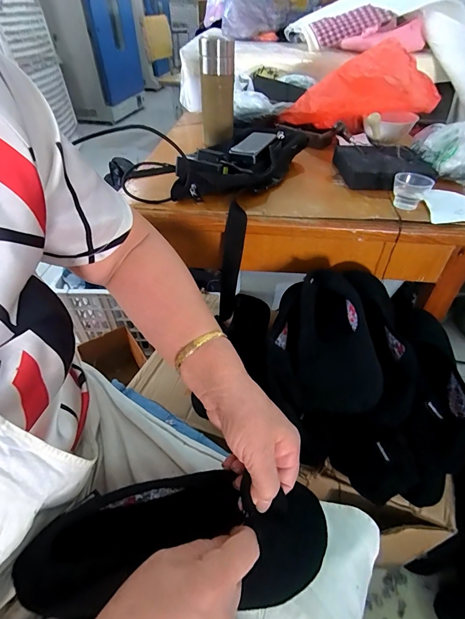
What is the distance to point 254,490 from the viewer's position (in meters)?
0.276

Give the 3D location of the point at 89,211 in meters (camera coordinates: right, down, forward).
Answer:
(-0.118, -0.082, 0.268)

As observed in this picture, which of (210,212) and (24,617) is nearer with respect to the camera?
(24,617)

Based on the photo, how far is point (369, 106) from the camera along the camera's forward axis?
2.123ft

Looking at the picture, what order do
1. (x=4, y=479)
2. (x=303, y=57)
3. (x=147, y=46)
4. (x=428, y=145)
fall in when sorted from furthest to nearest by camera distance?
(x=147, y=46) > (x=303, y=57) > (x=428, y=145) > (x=4, y=479)

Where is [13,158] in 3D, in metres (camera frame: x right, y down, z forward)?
(-0.124, -0.086, 0.184)

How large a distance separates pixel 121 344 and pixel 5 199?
757mm

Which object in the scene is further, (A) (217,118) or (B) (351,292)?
(A) (217,118)

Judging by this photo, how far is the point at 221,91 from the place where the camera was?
2.101ft

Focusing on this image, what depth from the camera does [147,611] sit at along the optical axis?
20.8 centimetres

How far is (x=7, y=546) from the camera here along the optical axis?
0.211 m

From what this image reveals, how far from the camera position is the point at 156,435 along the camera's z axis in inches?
15.07

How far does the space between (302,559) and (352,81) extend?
2.545 feet

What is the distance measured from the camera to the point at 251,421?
0.278 metres

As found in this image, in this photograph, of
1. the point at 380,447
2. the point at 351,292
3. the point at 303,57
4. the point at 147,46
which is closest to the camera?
the point at 380,447

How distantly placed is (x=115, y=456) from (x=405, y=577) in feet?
2.111

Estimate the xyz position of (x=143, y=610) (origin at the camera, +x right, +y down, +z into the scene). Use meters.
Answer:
(-0.054, 0.184, 0.208)

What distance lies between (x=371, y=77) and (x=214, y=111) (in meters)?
0.318

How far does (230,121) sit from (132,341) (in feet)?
1.913

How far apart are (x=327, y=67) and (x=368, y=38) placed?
0.389 ft

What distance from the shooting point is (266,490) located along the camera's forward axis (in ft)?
0.892

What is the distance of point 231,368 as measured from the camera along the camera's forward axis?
11.84 inches
